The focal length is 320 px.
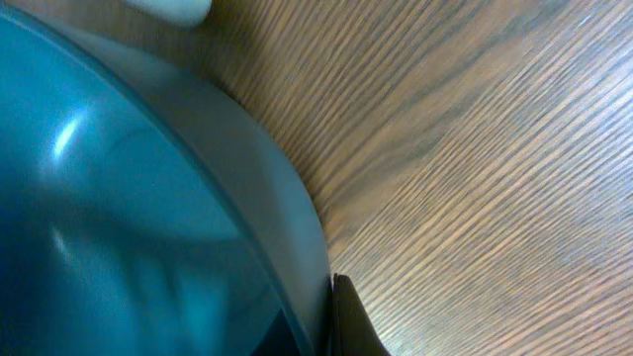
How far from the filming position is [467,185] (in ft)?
0.350

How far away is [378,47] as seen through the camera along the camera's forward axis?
104 mm

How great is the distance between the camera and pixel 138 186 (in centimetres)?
14.2

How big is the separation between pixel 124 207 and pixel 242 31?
9.7 centimetres

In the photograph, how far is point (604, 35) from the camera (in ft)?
0.276

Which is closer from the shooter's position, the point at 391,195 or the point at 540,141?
the point at 540,141

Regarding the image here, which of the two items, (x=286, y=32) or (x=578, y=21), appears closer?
(x=578, y=21)

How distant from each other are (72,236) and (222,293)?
81mm

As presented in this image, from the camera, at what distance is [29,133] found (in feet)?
0.455

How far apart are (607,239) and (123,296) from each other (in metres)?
0.196

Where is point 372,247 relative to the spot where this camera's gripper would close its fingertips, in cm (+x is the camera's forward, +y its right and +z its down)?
(3.0, 2.3, -0.7)

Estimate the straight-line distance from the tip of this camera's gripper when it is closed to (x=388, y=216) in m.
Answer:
0.042

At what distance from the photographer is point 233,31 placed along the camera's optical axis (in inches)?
4.66

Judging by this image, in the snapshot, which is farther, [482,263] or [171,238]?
[171,238]

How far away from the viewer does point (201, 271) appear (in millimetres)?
145

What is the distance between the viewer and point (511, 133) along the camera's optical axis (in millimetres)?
98

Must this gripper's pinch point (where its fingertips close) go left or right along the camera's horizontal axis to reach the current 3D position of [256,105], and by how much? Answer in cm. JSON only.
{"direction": "left", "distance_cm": 2.2}

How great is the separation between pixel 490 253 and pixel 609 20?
7.5 centimetres

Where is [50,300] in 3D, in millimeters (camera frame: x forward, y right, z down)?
(153, -126, 59)

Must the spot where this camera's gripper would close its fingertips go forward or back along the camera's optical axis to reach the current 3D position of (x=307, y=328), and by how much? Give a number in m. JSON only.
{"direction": "back", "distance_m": 0.032}

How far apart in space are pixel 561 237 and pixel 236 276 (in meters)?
0.120

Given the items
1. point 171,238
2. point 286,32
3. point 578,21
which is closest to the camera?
point 578,21

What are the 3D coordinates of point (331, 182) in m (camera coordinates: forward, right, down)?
(0.123, 0.007, 0.002)

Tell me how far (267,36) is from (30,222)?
0.143 metres

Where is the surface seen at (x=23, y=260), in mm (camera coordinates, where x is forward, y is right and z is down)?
(150, -137, 39)

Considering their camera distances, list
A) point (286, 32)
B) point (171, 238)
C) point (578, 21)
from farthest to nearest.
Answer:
point (171, 238), point (286, 32), point (578, 21)

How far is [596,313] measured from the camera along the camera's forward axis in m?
0.105
